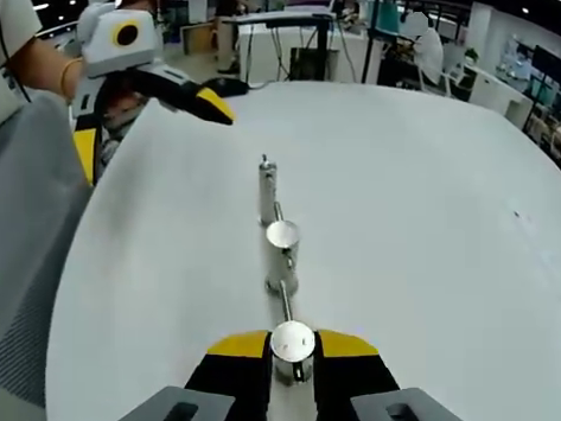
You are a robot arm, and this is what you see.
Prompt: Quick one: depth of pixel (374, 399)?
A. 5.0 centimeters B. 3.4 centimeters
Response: A. 5.0 centimeters

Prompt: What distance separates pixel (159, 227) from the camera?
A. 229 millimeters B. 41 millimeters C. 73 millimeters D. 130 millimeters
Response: A. 229 millimeters

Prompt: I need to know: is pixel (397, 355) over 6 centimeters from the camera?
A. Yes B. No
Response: A. Yes

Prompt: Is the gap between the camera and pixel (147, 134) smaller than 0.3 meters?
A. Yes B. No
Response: B. No

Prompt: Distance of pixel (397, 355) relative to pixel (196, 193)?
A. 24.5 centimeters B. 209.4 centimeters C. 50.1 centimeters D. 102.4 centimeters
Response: A. 24.5 centimeters

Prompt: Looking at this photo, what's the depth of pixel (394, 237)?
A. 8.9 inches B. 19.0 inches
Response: A. 8.9 inches

